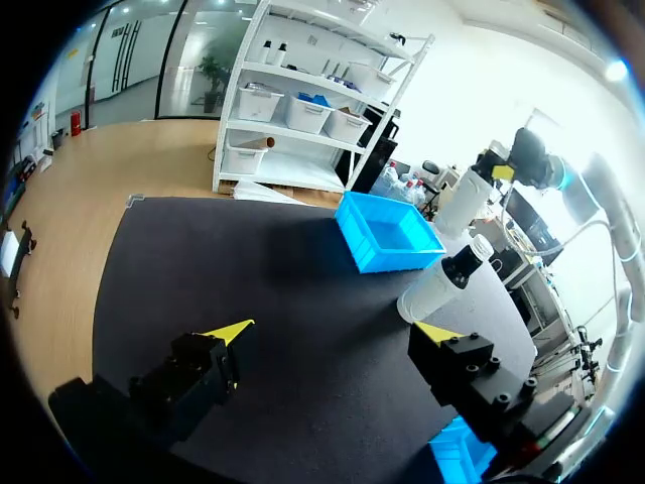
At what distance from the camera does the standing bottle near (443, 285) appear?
11.6 in.
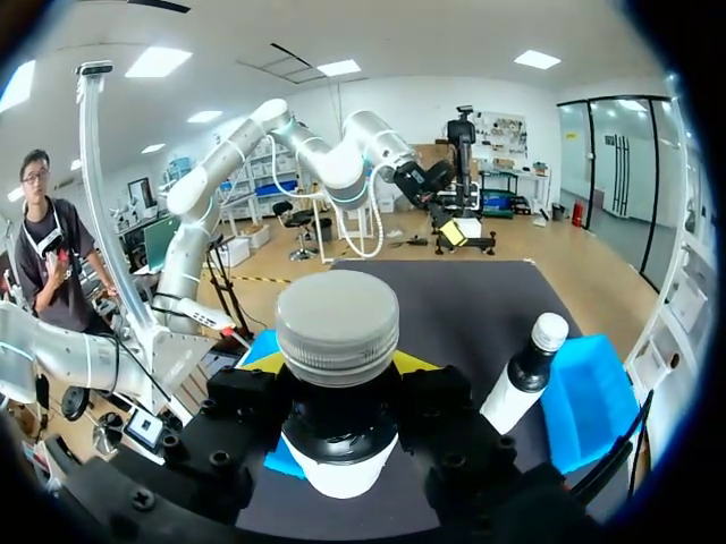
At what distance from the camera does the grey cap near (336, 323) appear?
2.9 in.
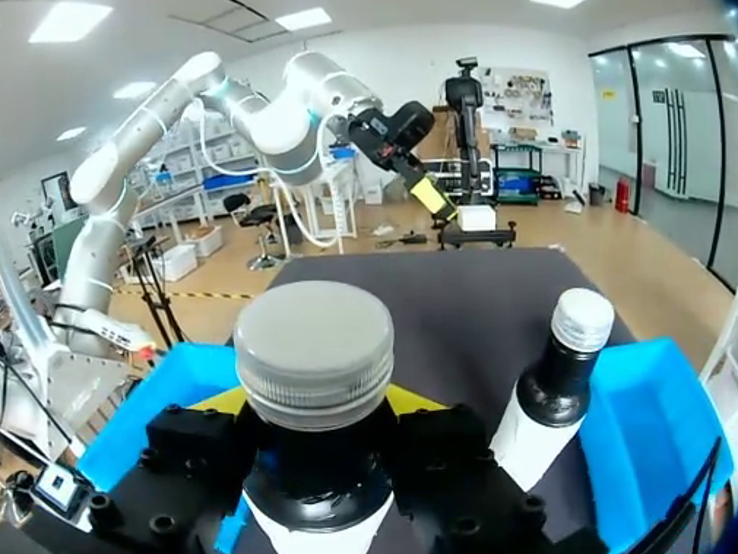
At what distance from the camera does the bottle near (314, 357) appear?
2.8 in.
